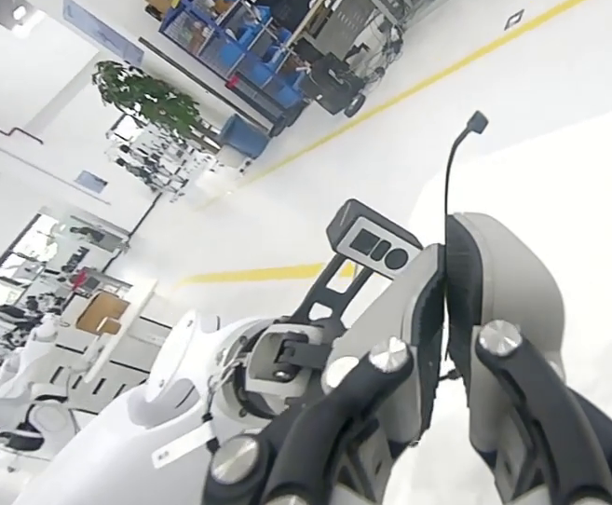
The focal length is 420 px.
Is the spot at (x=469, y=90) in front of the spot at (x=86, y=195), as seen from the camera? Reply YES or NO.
YES
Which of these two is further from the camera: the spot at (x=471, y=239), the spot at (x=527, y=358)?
the spot at (x=471, y=239)
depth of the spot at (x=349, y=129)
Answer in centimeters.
356.1 cm
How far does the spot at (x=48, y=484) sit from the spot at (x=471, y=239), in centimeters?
36.7 cm
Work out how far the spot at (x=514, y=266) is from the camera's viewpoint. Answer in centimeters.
9.0 cm
